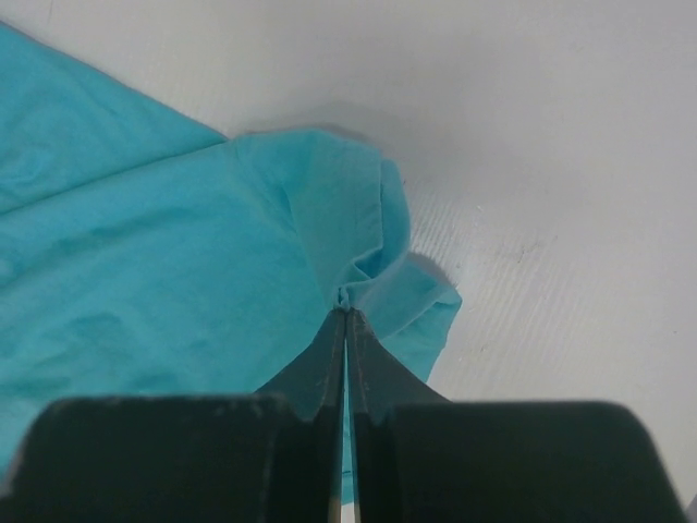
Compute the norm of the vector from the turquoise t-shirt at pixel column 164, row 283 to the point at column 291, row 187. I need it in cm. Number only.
10.7
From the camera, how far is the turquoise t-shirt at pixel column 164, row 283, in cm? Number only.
27.8
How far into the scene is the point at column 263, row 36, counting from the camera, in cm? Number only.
24.1
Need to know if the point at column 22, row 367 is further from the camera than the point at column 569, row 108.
yep
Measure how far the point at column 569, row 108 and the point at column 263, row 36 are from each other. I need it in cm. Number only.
18.2
